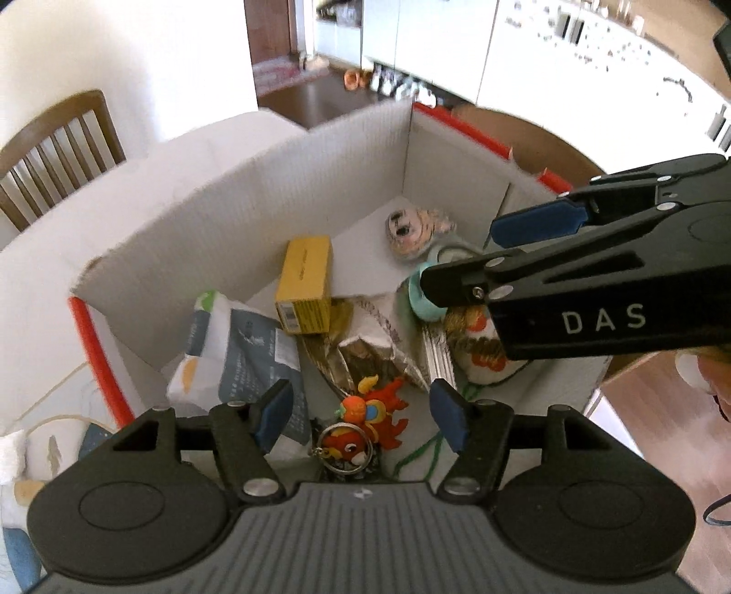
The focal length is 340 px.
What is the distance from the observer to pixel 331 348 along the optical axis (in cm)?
20.7

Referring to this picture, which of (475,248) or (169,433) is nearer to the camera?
(169,433)

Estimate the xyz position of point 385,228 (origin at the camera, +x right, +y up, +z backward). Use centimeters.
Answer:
(2.1, 6.8, -29.2)

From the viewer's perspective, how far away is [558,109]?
4.093 ft

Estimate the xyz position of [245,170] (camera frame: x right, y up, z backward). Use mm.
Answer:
(-68, 80, -183)

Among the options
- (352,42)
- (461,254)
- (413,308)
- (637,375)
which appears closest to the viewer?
(413,308)

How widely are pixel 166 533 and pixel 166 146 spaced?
0.487 m

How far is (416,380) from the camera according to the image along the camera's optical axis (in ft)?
0.625

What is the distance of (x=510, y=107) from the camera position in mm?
1452

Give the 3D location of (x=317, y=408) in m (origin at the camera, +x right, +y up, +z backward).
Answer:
(-0.028, -0.063, -0.206)

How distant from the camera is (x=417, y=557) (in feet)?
0.139

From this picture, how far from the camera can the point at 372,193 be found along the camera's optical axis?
0.284m

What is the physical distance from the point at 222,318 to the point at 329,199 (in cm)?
12.2

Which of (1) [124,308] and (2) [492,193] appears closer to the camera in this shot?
(1) [124,308]

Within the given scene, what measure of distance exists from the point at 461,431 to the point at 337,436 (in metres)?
0.094

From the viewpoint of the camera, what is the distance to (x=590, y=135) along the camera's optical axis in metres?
1.203

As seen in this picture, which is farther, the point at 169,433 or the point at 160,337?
the point at 160,337

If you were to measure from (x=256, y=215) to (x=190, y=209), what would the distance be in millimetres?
50

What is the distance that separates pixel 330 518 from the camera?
0.052 metres

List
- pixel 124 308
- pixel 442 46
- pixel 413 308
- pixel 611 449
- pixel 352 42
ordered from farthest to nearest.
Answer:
pixel 352 42
pixel 442 46
pixel 413 308
pixel 124 308
pixel 611 449

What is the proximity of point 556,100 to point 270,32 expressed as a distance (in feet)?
7.275

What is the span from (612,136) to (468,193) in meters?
1.539

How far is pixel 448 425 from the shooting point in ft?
0.344
